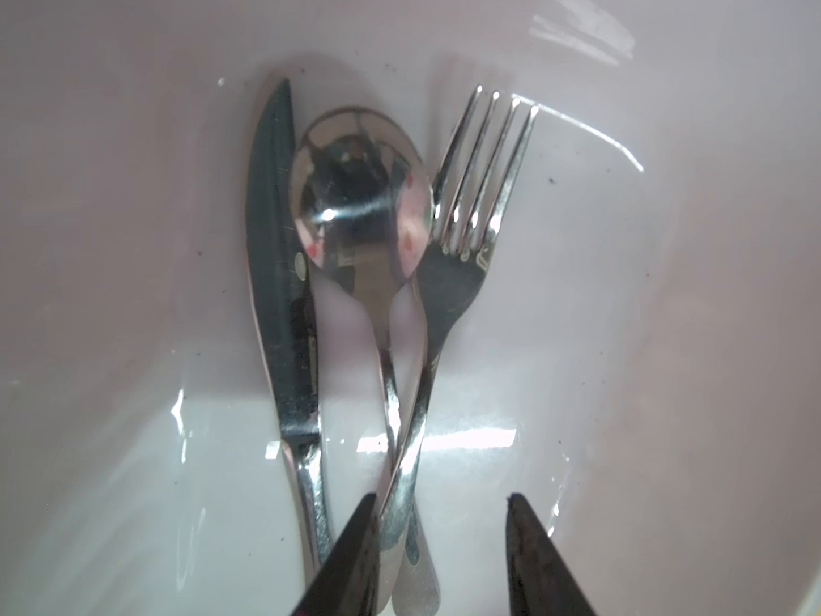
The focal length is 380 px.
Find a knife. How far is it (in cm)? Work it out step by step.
Position in the image: (275, 253)
Edges: (259, 336), (315, 330)
Size in pixels = √((315 - 259)² + (336 - 330)²) = 56 px
Real size ≈ 1.5 cm
Distance from the camera = focal length × real size / size in pixels = 380 × 1.5 / 56 = 10.2 cm
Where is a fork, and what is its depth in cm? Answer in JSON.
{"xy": [452, 269], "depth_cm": 11.3}
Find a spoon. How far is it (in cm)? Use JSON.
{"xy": [361, 188], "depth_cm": 8.8}
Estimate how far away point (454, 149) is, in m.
0.10
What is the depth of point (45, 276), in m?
0.10
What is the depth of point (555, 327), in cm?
12.5
